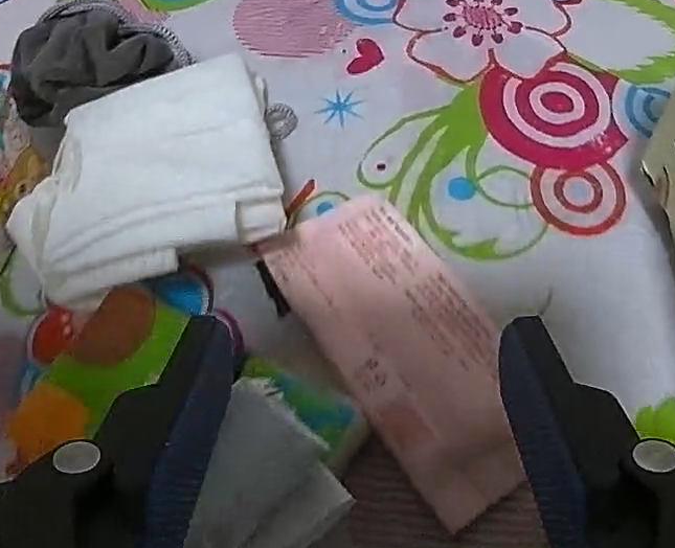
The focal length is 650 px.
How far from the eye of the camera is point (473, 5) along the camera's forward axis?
0.239 m

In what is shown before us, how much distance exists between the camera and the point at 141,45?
21.0cm

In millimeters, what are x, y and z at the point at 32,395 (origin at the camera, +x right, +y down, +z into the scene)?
(-76, 33, 148)

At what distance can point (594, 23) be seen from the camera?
22.6 centimetres

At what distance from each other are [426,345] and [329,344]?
2.5 cm

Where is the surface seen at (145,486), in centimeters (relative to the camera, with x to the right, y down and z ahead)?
(-2.4, 2.8, 7.7)

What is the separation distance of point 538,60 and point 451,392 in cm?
13.3

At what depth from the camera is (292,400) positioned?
14.2cm

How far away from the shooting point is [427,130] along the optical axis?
20.9 centimetres

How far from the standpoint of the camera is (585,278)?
173 millimetres

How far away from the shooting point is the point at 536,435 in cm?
9.6

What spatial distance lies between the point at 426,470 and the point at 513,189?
0.296 ft

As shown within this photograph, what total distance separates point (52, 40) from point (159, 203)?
0.311 ft

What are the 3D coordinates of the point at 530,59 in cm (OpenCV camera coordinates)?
(7.1, -7.7, 21.9)

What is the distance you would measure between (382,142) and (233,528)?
13.3cm

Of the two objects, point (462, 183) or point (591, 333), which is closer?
point (591, 333)

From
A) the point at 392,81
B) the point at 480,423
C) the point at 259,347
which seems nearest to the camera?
the point at 480,423

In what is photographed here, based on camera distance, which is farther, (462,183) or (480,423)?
(462,183)

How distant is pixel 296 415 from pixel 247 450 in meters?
0.017

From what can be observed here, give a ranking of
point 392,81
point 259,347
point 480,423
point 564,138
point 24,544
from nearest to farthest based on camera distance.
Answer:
point 24,544 < point 480,423 < point 259,347 < point 564,138 < point 392,81

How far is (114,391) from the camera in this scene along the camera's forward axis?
14.8 cm

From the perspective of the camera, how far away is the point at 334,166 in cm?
20.6
